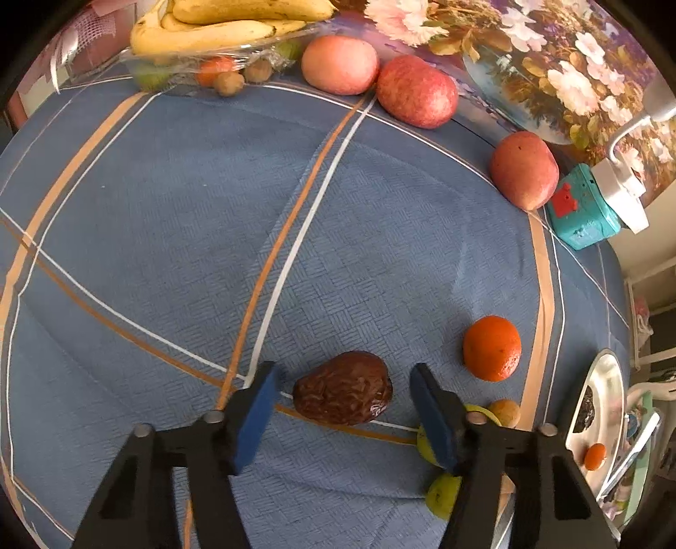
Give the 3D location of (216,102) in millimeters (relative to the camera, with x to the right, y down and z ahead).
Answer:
(-104, -161, 152)

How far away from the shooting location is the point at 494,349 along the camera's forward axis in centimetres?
12.1

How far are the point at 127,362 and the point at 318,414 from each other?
0.340ft

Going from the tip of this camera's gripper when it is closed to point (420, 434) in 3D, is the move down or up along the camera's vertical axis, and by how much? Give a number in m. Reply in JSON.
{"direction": "down", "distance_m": 0.038}

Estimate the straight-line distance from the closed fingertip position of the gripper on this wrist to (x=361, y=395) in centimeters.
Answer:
2.9

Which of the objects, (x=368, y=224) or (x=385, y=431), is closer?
(x=385, y=431)

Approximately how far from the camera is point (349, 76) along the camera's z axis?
16.2 centimetres

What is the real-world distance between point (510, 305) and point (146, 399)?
0.239 metres

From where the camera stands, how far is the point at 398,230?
0.156 m

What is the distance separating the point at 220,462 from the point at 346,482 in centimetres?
8.7

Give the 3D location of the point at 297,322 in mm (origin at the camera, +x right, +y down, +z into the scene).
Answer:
(-22, 13, 128)

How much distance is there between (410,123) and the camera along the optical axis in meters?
0.191

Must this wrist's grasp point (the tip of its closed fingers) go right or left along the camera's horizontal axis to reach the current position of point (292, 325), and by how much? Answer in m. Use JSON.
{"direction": "left", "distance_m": 0.024}

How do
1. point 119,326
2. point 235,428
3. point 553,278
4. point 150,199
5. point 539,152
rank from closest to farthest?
point 235,428
point 119,326
point 150,199
point 539,152
point 553,278

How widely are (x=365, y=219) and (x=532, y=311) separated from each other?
0.503ft

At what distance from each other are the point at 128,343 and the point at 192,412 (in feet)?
0.166

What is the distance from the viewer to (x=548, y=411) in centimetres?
15.7

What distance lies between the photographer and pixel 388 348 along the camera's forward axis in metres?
0.136

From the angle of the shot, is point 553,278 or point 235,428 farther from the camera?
point 553,278

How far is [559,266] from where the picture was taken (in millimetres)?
201

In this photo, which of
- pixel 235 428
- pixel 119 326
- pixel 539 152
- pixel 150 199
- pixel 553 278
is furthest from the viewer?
pixel 553 278

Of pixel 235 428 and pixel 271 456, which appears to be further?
pixel 271 456

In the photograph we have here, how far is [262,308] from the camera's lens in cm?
12.5

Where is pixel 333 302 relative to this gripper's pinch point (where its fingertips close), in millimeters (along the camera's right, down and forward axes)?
(-4, -32, 5)

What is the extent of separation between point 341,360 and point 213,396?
0.065m

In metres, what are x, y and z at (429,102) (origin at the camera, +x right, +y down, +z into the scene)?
(0.073, -0.164, 0.164)

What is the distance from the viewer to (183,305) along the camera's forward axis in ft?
0.377
